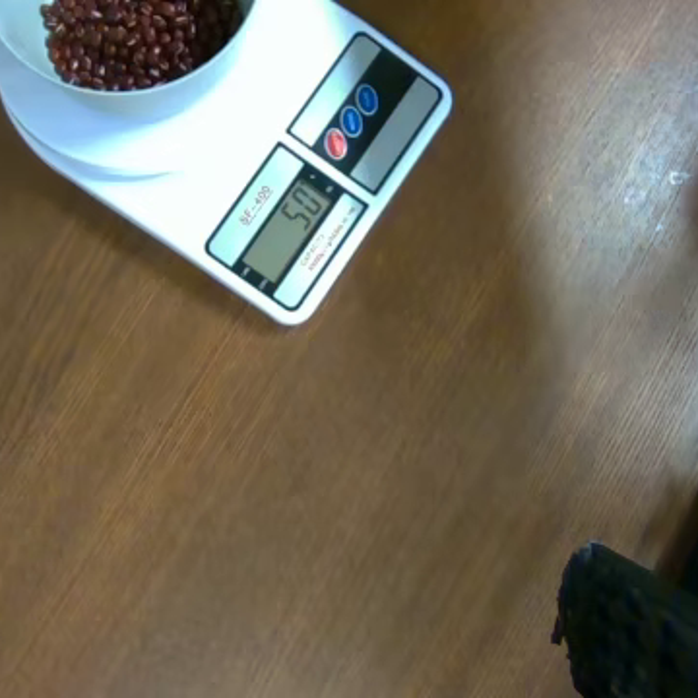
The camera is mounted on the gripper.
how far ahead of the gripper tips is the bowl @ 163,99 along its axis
0.220 m
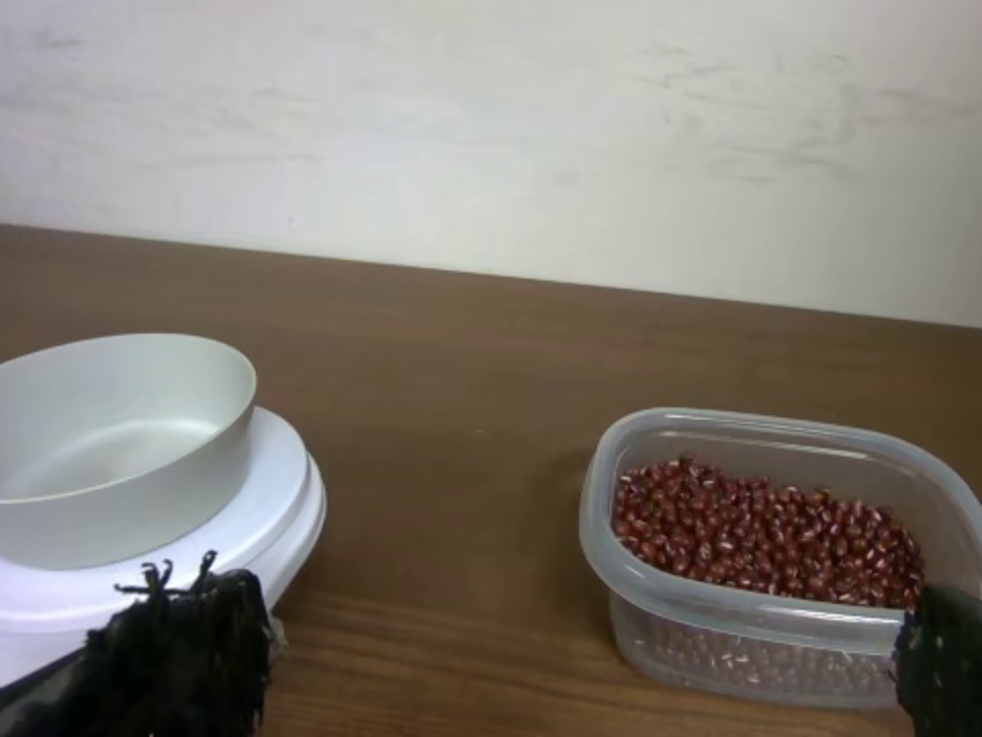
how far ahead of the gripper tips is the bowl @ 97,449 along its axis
0.192 m
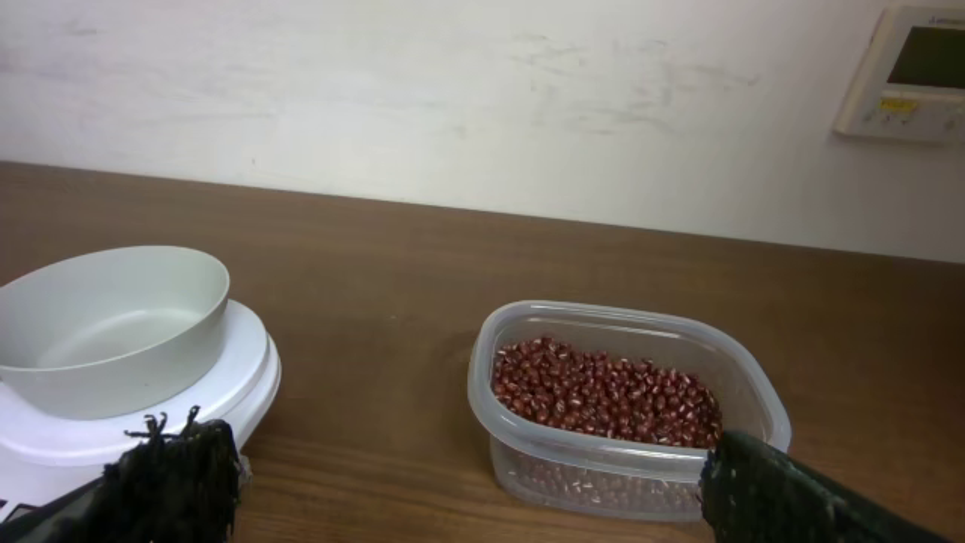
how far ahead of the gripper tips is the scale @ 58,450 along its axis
0.107 m
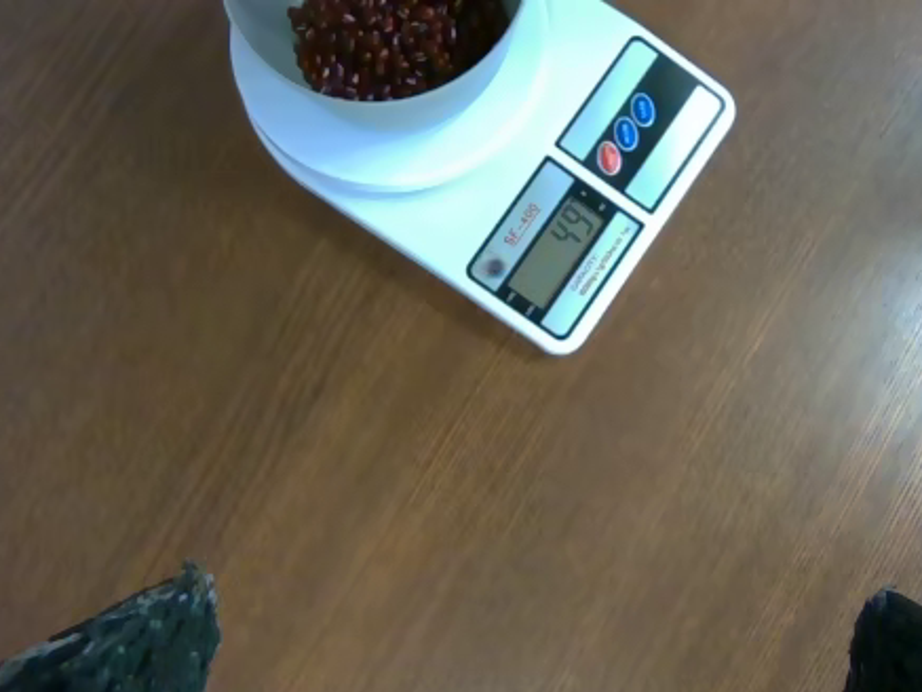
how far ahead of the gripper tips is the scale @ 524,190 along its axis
0.250 m
